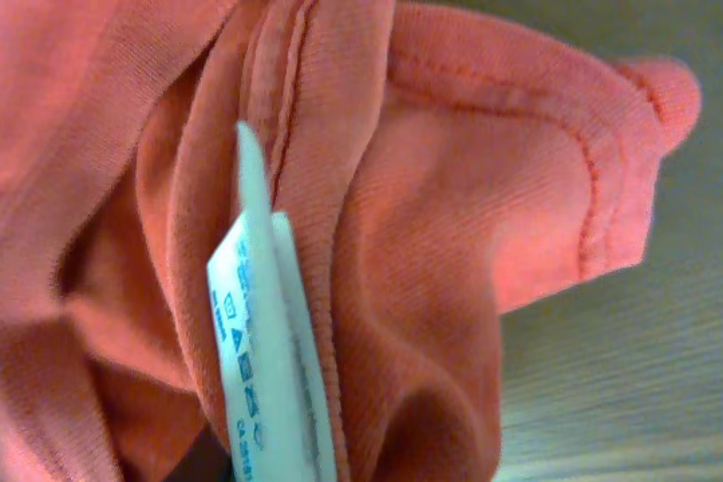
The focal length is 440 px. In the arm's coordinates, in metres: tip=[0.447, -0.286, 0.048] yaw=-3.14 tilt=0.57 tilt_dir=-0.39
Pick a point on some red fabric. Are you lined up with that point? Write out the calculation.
Red fabric: pixel (466, 146)
Going straight down, the gripper lands at: (380, 315)
Gap right in the image ≈ 0.022 m
Gap up in the image ≈ 0.053 m
Image right, in the arm's axes = (cos(yaw), sin(yaw)) = (cos(-3.14), sin(-3.14)) = (-1.000, -0.002)
Image up, in the arm's axes = (-sin(yaw), cos(yaw)) = (0.002, -1.000)
Move = gap right × image right + gap up × image up = 0.022 × (-1.000, -0.002) + 0.053 × (0.002, -1.000) = (-0.022, -0.053) m
New position = tip + move = (0.447, -0.286) + (-0.022, -0.053) = (0.425, -0.339) m
Length of the move = √((-0.022)² + (-0.053)²) = 0.057 m
Lined up (within 0.02 m)? 0.057 ≥ 0.02, so no
